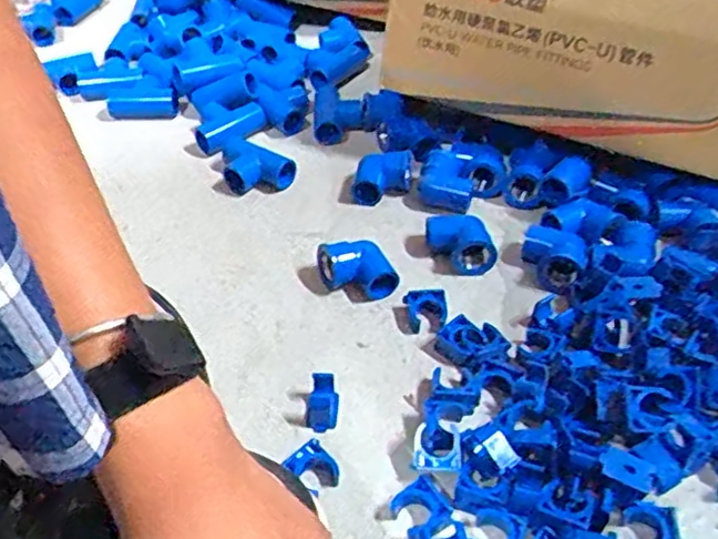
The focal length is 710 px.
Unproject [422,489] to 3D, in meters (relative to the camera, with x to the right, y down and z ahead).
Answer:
(0.034, 0.117, 0.379)

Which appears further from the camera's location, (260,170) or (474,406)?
(260,170)

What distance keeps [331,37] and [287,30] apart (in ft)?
0.160

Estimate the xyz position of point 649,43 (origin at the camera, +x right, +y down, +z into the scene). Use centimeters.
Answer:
(20.2, -15.7, 49.4)

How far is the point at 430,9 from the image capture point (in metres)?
0.530

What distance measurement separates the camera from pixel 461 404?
0.427m

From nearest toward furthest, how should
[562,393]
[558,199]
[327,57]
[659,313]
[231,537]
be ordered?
[231,537], [562,393], [659,313], [558,199], [327,57]

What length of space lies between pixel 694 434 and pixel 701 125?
22.5 centimetres

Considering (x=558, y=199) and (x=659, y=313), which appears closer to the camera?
(x=659, y=313)

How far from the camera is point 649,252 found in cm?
50.5

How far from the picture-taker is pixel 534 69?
0.529 metres

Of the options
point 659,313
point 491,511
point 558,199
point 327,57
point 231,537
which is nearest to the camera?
point 231,537

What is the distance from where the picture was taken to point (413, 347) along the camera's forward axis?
47.3cm

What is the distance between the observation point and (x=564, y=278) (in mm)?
495

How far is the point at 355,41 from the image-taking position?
2.503ft

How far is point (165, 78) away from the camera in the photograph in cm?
69.3

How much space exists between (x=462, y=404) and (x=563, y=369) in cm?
6.5

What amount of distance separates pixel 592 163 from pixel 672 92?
0.075 meters

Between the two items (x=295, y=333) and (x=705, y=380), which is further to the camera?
(x=295, y=333)

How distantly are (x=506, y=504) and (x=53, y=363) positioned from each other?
0.865 feet

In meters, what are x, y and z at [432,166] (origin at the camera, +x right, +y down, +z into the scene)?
(0.061, -0.085, 0.591)

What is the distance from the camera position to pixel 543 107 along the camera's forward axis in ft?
1.766

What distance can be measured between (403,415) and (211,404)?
18.2cm
